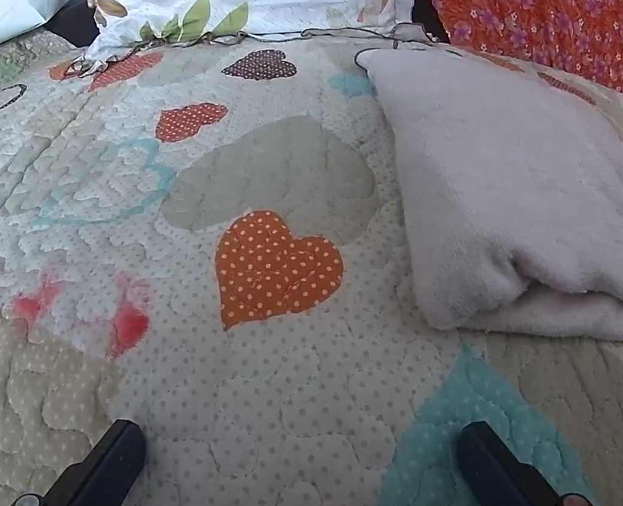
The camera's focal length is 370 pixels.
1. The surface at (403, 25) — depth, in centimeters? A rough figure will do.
40 centimeters.
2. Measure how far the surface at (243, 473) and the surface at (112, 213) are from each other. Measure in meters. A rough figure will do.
0.15 meters.
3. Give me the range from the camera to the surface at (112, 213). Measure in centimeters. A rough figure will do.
18 centimeters.
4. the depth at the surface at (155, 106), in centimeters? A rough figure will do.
28 centimeters.
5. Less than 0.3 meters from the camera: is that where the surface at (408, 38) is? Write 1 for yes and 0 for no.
0
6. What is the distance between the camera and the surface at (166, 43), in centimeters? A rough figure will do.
39 centimeters.
